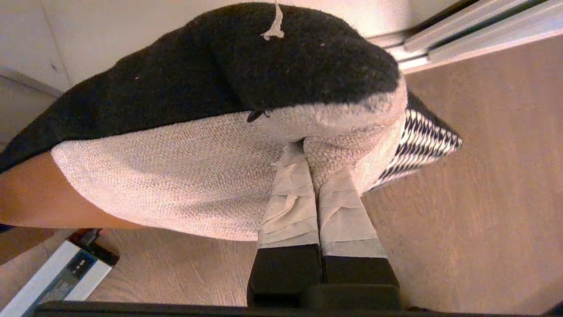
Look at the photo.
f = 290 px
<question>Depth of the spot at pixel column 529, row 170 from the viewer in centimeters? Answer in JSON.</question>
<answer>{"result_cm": 110}</answer>
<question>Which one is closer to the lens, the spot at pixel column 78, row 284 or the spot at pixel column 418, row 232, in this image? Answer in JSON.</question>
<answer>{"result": "spot at pixel column 78, row 284"}</answer>
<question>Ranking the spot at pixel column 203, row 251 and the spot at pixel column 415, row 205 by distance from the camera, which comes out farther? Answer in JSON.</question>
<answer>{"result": "spot at pixel column 415, row 205"}</answer>
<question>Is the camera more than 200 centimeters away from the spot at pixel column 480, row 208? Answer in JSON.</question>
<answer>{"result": false}</answer>
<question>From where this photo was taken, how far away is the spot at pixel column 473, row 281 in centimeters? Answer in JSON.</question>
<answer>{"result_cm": 96}</answer>
